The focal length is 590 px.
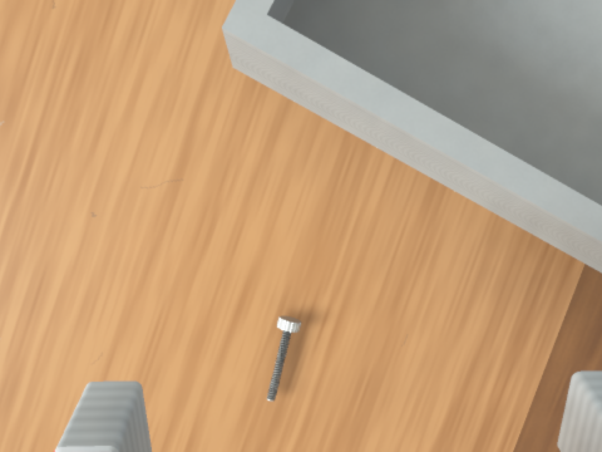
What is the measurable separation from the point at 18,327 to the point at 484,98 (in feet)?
0.522

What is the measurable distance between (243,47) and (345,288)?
8.3 centimetres

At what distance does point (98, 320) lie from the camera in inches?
7.22

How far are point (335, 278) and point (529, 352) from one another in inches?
2.70

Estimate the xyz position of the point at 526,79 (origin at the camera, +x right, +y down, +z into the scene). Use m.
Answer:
(0.069, -0.045, 0.182)

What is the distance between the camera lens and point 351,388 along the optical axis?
7.51 inches

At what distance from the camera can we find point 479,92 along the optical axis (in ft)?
0.596

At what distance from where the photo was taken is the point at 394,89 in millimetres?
133

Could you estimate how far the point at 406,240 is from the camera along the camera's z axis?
18.7 cm

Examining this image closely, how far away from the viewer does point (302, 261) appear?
0.610 feet

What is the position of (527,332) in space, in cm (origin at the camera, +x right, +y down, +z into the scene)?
(7.4, 3.4, 19.3)

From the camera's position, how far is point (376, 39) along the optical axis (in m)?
0.178

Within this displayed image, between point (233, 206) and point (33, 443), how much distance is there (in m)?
0.097

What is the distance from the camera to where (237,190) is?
0.599 feet

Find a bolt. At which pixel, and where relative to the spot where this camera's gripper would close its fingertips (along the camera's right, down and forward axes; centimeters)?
(287, 329), offset (-1.4, -0.2, 7.5)
